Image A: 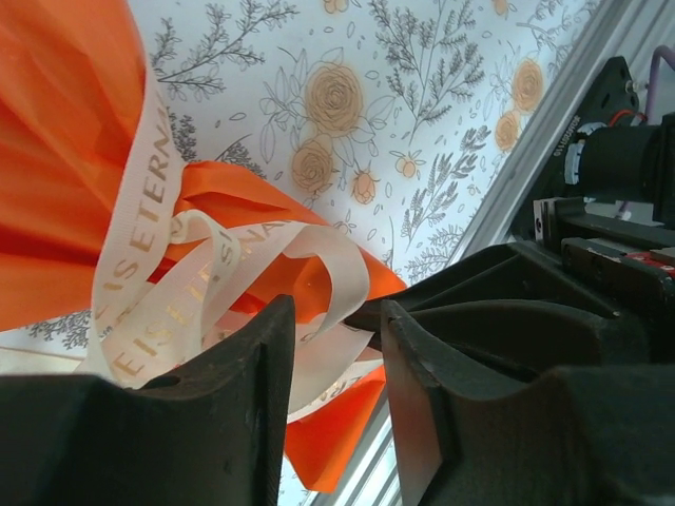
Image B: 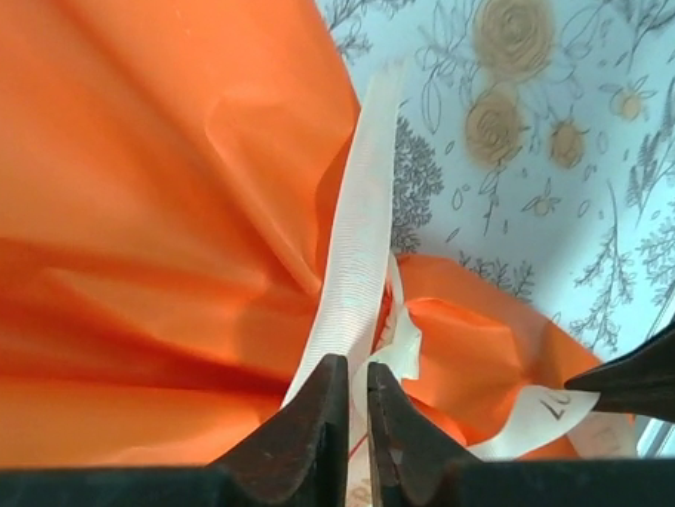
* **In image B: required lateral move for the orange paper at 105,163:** left
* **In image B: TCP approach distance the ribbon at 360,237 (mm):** 38
